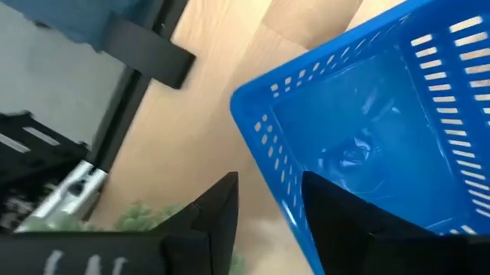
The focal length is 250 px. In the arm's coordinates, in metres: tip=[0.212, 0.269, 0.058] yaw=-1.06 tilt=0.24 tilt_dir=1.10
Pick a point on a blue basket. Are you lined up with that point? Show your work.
Blue basket: pixel (364, 114)
Spot straight below the gripper: (270, 181)
Offset right in the picture ≈ 0.056 m
Offset up in the picture ≈ 0.026 m
Picture right, in the arm's axes = (cos(yaw), sin(yaw)) = (cos(-1.06), sin(-1.06)) = (0.489, -0.872)
Picture up, in the arm's axes = (-sin(yaw), cos(yaw)) = (0.872, 0.489)
Move = offset right · picture right + offset up · picture up = 0.056 · (0.489, -0.872) + 0.026 · (0.872, 0.489) = (0.050, -0.036) m
Target = tip + move = (0.212, 0.269) + (0.050, -0.036) = (0.262, 0.233) m
Distance to move = √(0.050² + (-0.036)²) = 0.062 m
Lined up (within 0.02 m)? 0.062 ≥ 0.02, so no
